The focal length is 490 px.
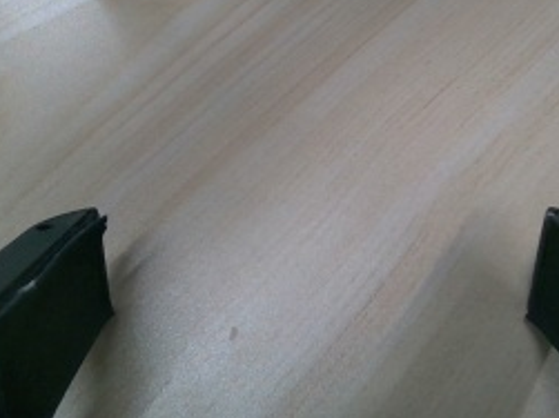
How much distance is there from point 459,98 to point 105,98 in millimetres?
92

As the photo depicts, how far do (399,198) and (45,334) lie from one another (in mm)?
79

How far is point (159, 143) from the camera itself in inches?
4.67

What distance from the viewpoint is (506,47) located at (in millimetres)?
135

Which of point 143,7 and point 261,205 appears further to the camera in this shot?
point 143,7

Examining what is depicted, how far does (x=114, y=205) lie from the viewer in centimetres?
11.1

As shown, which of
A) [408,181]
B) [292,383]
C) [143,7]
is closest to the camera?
[292,383]

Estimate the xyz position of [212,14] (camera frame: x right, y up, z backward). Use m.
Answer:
(-0.019, 0.056, -0.139)

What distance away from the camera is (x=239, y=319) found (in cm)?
10.0

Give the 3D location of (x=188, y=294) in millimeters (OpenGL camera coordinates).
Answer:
(-19, -18, -102)

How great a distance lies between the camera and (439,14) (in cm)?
14.0

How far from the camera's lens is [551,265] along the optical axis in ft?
0.27

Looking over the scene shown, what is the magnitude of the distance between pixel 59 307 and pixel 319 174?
65mm

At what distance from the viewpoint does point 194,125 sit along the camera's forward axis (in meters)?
0.12

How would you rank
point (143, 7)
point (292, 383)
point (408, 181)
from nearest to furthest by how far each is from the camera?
point (292, 383) < point (408, 181) < point (143, 7)

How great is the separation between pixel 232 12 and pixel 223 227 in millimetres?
68

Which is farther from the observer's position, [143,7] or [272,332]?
[143,7]

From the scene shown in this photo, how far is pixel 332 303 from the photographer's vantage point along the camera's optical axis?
4.03 inches

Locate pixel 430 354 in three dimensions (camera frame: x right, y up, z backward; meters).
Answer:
(0.030, -0.029, -0.098)

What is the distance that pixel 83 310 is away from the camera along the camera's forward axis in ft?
0.26
